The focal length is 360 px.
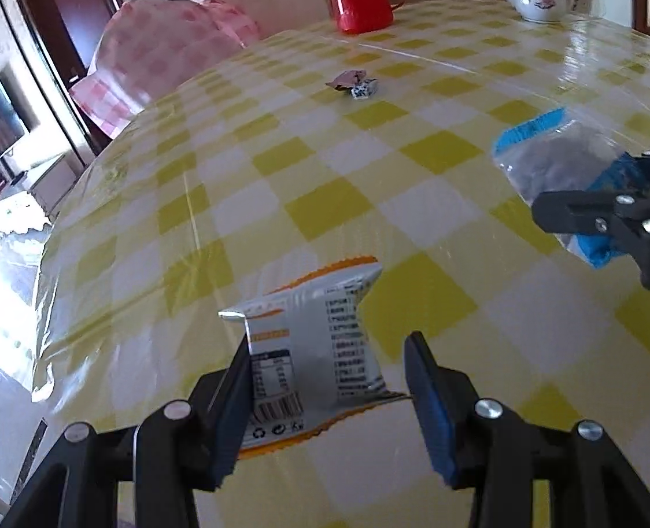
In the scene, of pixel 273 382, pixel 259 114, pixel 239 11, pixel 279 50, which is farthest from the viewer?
pixel 239 11

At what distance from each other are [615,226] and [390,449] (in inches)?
5.27

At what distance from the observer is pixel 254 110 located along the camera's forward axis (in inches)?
18.88

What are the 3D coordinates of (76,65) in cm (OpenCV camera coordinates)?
(-169.1, -131.9, 168.7)

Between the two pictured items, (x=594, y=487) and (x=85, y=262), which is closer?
(x=594, y=487)

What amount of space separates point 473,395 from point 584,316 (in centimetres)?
12.7

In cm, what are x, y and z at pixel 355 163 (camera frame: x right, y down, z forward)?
(2.7, -8.8, 30.7)

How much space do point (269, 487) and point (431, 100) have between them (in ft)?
1.29

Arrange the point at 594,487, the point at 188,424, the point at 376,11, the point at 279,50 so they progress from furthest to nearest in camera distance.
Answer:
the point at 279,50
the point at 376,11
the point at 188,424
the point at 594,487

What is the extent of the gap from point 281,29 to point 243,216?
136.1 centimetres

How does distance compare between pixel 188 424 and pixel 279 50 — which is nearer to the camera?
pixel 188 424

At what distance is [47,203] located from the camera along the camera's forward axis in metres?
2.21

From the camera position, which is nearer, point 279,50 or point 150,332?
point 150,332

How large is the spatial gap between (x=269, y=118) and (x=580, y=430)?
0.46 metres

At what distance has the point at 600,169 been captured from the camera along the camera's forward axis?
0.12m

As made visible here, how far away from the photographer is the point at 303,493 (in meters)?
0.14

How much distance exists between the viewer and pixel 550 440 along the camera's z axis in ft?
0.21

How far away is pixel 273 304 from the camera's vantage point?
0.367 feet

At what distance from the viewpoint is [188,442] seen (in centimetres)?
6.9

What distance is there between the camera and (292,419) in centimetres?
10.2

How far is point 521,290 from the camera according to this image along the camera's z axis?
17.9 centimetres

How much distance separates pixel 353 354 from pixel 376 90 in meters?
0.40

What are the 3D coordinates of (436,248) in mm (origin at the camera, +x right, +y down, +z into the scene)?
(70, -9, 218)
